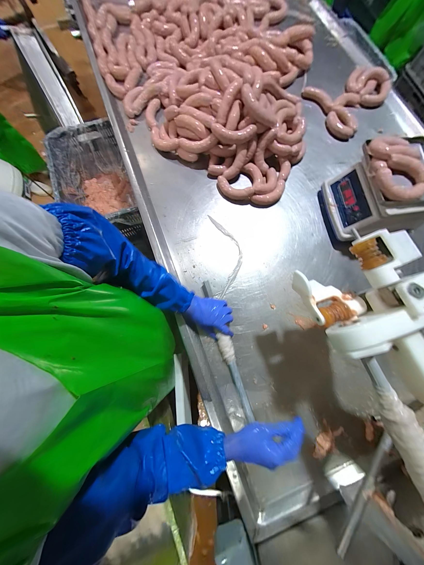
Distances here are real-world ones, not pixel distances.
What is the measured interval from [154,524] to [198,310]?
30.27 inches

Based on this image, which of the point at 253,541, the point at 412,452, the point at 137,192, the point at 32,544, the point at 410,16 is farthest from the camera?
the point at 410,16

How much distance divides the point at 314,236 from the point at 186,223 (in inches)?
17.89

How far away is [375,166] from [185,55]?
0.929 metres

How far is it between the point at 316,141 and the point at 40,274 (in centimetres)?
98.5

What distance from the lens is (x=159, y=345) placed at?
0.454m

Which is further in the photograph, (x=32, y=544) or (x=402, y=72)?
(x=402, y=72)

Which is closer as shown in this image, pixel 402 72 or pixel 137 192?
pixel 137 192

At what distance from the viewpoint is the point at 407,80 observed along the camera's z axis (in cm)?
136.3

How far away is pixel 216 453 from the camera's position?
1.137 feet

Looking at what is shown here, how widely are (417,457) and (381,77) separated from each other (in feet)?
4.150

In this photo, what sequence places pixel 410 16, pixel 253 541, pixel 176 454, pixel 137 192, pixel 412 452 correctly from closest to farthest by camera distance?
pixel 412 452 → pixel 176 454 → pixel 253 541 → pixel 137 192 → pixel 410 16

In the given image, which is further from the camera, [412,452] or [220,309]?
[220,309]

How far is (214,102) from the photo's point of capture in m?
0.631

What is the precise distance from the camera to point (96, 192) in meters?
1.072

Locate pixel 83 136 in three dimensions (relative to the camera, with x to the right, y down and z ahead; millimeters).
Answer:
(-628, -715, 916)

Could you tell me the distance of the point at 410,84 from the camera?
4.485 feet

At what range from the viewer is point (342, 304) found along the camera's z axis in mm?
359

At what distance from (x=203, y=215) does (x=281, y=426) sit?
24.57 inches

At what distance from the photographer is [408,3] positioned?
1263mm

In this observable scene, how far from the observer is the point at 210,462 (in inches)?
13.28

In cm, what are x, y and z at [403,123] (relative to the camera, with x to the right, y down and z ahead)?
(81.7, -67.9, 79.8)

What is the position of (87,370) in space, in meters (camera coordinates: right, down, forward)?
(-0.149, 0.105, 0.224)
